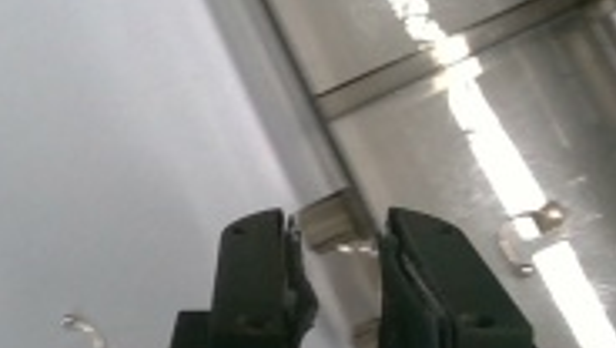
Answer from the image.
From where this photo was taken, how far away is the point at x=363, y=242? Use meters. Digits only.

0.152

Tell me the distance between the point at x=272, y=95 and the point at x=142, y=172. Use meters. Digits only.

0.034

Range to the point at x=21, y=205? Use meters. Digits only.

0.161

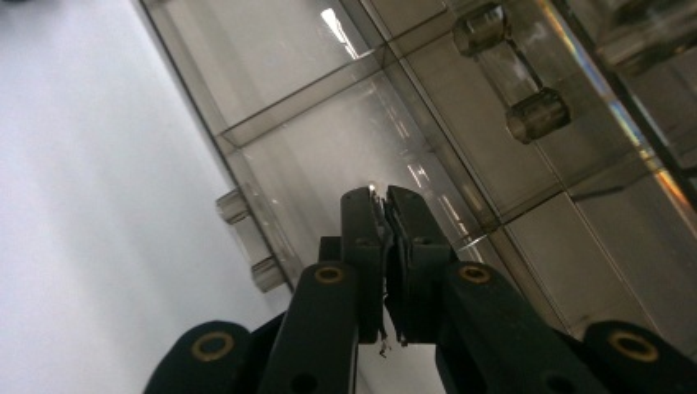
From where this photo was taken, how far away is the point at x=323, y=201? Use meters. Digits only.

0.135

Tell me the distance between the point at x=153, y=107 and the point at x=426, y=324. Use meters. Digits only.

0.130

Range to the point at x=36, y=206? Use meters. Digits only.

0.135

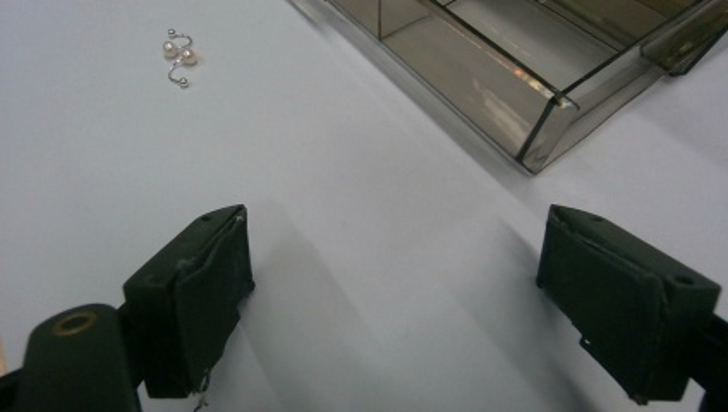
From where this photo was taken, how far away is the point at x=217, y=79? Use meters. Digits only.

0.139

Tell me the distance between the point at x=229, y=217 and the point at x=35, y=90. Use meters. Digits only.

0.119

Range to the point at x=411, y=363? Use meters. Digits only.

0.094

